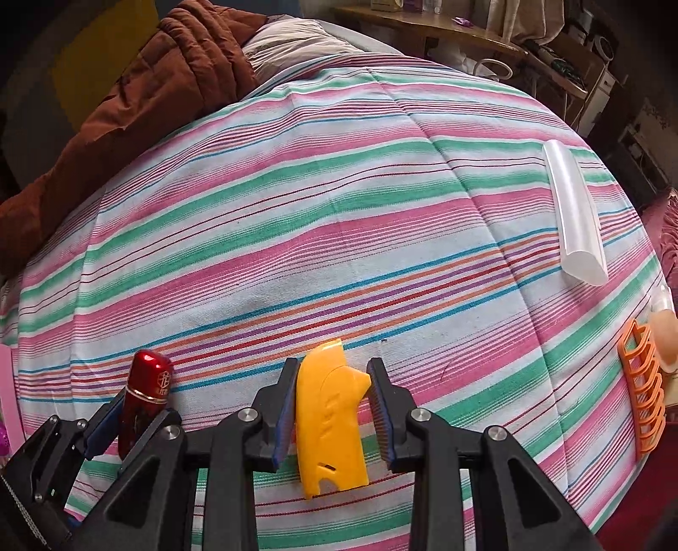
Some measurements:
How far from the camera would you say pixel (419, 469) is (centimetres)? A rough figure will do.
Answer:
6
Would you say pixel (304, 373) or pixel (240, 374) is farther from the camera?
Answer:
pixel (240, 374)
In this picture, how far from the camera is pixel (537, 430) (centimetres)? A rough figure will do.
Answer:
10
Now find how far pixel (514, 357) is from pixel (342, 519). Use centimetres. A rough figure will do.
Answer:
13
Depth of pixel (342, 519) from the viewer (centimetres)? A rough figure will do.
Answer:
9
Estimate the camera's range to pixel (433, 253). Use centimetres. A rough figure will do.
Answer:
14
